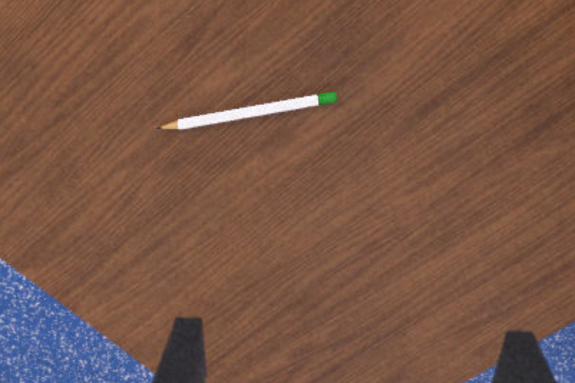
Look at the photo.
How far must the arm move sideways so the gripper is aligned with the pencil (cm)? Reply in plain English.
The side-to-side move that centers the gripper on the pencil is 5.3 centimetres left.
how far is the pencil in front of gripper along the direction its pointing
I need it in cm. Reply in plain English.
Counting only the direction the gripper points, the pencil is ahead of the jaw tips by 28.4 centimetres.
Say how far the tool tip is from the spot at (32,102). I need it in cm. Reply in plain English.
From the end effector fingertips to the spot at (32,102) it is 36.4 centimetres.
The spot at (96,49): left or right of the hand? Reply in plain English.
From the hand's current position, the spot at (96,49) is to the left.
